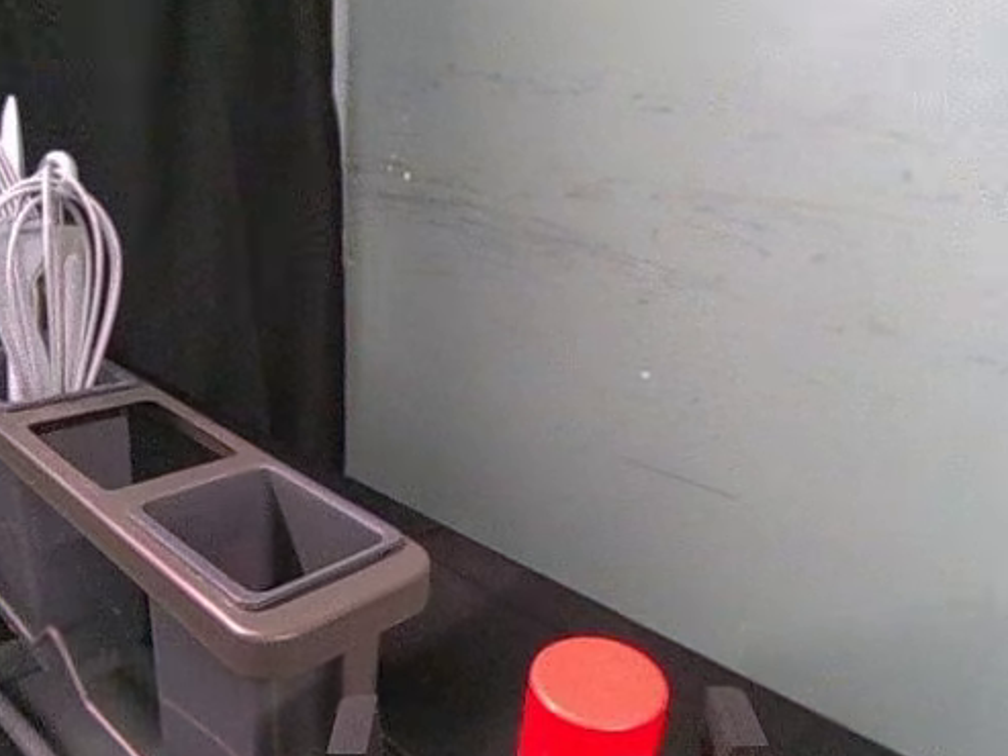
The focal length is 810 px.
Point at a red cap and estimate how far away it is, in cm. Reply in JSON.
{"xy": [596, 695], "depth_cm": 16.2}
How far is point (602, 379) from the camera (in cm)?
79.8
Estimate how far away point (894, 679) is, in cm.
69.2
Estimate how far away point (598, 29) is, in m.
0.705
